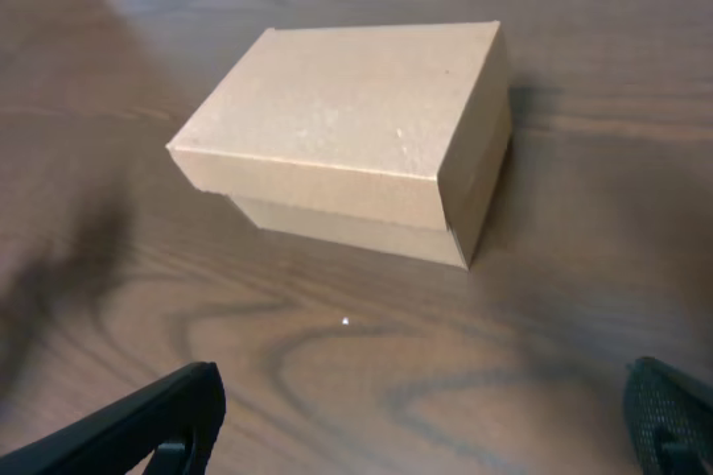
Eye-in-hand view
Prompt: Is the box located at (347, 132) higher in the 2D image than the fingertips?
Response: Yes.

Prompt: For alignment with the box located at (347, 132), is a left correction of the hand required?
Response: Yes.

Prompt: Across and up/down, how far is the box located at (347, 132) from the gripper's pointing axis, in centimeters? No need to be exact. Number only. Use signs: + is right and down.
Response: [-4, -2]

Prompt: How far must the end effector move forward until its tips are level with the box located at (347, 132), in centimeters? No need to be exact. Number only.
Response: 18

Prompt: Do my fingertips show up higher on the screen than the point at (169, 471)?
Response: Yes.

